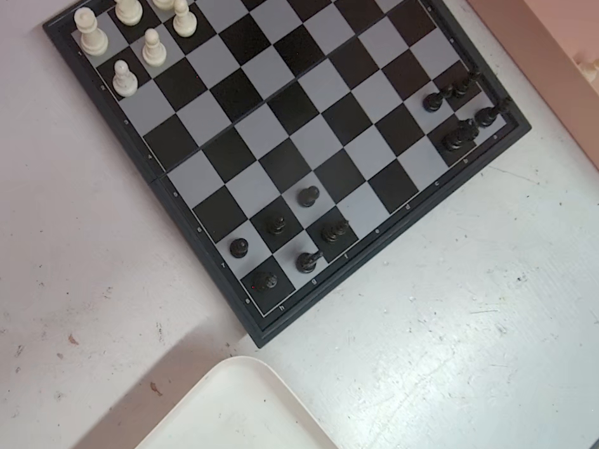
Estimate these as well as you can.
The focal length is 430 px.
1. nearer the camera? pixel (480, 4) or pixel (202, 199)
Pixel (202, 199)
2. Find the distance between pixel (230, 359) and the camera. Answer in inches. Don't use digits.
Ten inches
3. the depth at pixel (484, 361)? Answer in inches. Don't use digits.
Thirteen inches
